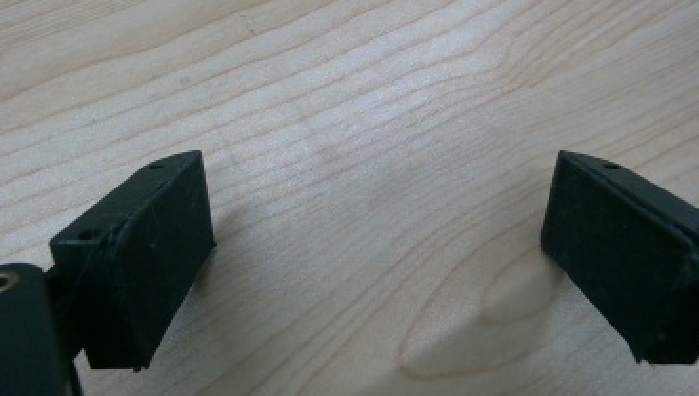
(1) In this picture, how far from the camera is the surface at <368, 221>?
Solution: around 4.0 inches
(2) Is the surface at <469, 48> more than 9 inches from where the picture was taken?
Solution: no
(3) how far away is the surface at <130, 381> from the surface at <311, 282>
Solution: around 1.7 inches
(4) Tell me the distance from the viewpoint to the surface at <311, 282>.
Solution: around 3.8 inches
(5) What's the depth of the surface at <494, 40> in this frame?
Solution: around 4.9 inches
(6) Find the real distance, not the image one, between the surface at <469, 48> and the surface at <564, 179>.
Solution: around 2.3 inches
(7) I want to know how far the surface at <259, 349> is from the camera.
Solution: around 3.6 inches
